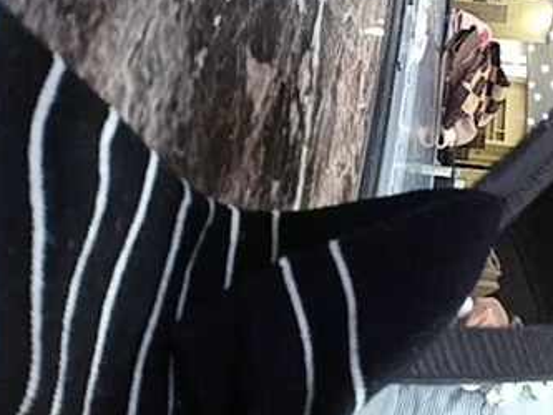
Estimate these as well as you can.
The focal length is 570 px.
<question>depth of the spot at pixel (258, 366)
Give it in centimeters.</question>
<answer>About 8.1 centimeters.</answer>
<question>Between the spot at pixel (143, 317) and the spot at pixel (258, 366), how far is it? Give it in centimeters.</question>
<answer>I'd say 1.9 centimeters.</answer>
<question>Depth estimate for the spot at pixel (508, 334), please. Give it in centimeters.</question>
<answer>Somewhere near 9.6 centimeters.</answer>
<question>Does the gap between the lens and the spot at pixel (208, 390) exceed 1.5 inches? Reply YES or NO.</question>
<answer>YES.</answer>
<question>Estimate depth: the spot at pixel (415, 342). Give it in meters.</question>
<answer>Approximately 0.086 meters.</answer>
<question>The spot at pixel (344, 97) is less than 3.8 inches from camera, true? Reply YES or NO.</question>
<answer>NO.</answer>
